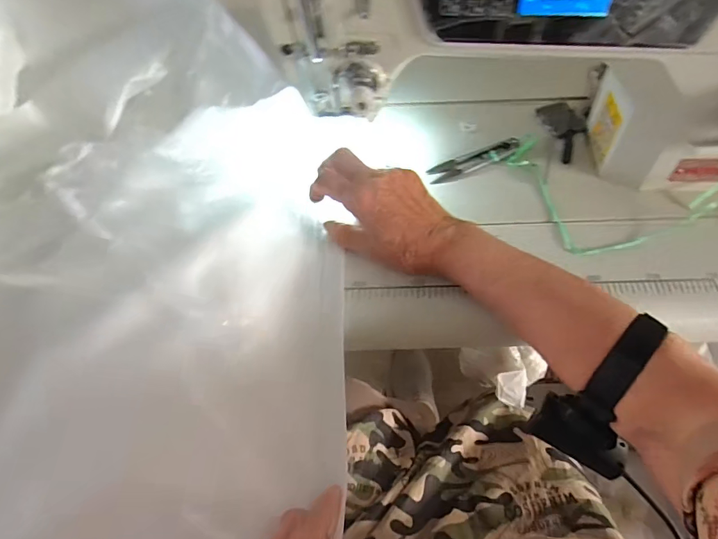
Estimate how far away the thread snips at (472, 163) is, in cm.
44.8
